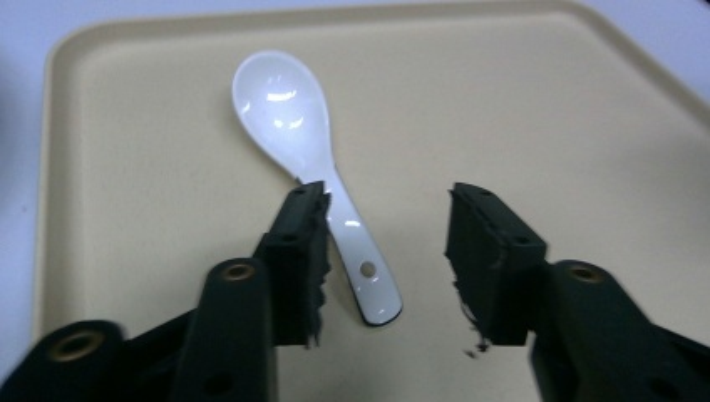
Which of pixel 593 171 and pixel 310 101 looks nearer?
pixel 310 101

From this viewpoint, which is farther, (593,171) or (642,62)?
(642,62)

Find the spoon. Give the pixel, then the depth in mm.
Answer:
(310, 143), 172 mm

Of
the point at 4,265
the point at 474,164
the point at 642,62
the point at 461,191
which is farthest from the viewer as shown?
the point at 642,62

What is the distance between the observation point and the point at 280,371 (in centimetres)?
12.6

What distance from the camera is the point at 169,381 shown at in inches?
2.38

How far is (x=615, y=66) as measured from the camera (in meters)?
0.276

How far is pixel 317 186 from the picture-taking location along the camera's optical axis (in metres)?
0.106

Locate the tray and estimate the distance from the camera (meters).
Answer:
[543,108], 0.233 meters

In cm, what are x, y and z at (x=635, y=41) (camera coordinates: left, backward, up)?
(-21.6, -27.8, 12.4)

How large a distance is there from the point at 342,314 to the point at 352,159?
7.7 centimetres

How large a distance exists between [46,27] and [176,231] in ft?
0.517

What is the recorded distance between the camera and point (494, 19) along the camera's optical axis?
28.2 cm

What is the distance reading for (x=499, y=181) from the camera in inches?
7.57

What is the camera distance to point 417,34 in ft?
0.831

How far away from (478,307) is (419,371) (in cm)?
6.1

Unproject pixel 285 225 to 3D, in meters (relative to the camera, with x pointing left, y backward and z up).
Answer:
(0.016, -0.084, -0.006)

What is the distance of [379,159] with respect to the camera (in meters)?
0.186

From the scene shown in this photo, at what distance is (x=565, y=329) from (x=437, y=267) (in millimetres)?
98
